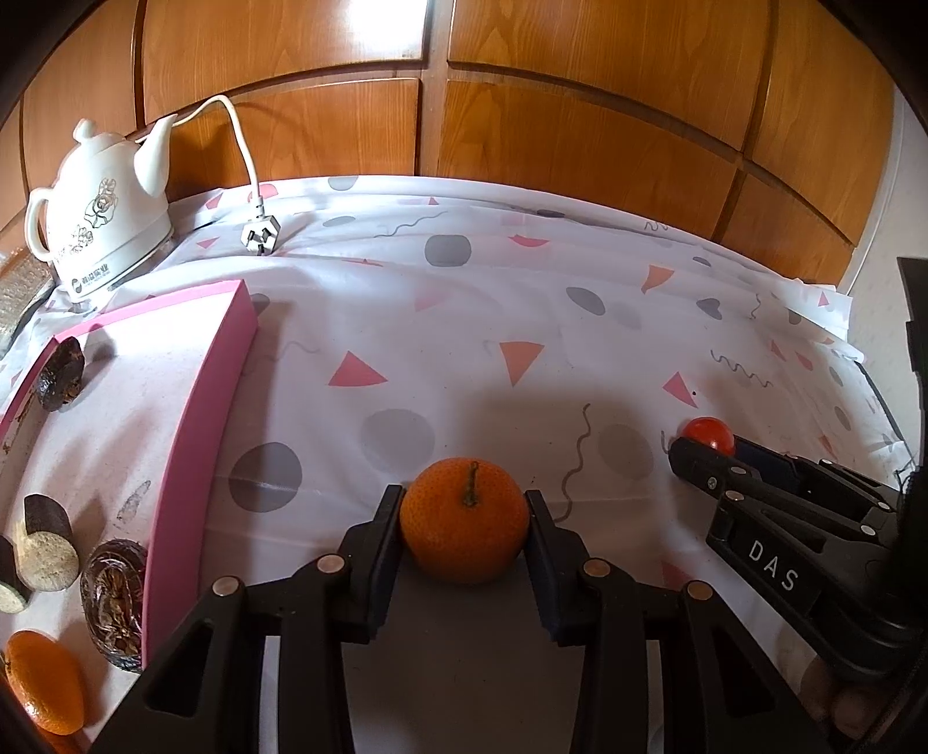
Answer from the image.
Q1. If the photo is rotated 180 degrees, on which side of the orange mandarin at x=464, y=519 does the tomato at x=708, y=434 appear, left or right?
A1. left

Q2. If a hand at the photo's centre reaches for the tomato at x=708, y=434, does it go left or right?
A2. right

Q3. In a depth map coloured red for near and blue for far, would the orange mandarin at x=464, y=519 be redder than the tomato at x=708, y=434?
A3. yes

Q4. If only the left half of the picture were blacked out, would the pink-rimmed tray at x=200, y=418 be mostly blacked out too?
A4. yes

